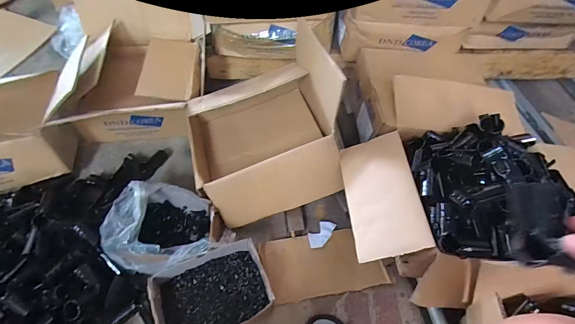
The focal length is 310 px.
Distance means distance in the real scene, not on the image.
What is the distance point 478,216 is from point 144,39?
0.991m

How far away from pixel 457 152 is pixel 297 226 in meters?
0.372

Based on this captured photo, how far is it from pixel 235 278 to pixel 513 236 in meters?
0.516

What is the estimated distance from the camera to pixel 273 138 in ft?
2.896

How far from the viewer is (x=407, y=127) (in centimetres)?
69.7

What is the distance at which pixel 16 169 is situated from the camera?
723 mm

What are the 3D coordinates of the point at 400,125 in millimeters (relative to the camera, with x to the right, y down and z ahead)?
(250, -82, 701)

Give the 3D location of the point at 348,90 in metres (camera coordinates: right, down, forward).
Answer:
(0.187, -0.220, 0.965)

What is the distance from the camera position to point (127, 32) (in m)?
0.943

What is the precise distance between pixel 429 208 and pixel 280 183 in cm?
32.4

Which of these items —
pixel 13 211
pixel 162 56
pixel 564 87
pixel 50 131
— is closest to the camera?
pixel 13 211

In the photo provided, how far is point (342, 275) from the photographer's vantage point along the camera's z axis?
0.720 m

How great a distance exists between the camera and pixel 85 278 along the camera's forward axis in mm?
590

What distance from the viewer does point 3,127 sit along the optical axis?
968mm

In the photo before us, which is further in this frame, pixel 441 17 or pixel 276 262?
pixel 441 17

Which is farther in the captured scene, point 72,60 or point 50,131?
point 72,60

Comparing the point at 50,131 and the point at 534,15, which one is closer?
the point at 50,131

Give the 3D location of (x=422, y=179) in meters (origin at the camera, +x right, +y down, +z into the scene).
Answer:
(0.255, 0.034, 0.593)

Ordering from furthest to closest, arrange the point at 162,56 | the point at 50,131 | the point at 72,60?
the point at 162,56 > the point at 72,60 > the point at 50,131

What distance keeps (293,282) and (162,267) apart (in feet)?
0.900

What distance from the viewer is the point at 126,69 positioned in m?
0.937

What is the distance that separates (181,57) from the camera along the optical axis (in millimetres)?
932

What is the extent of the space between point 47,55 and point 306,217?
106.7 centimetres
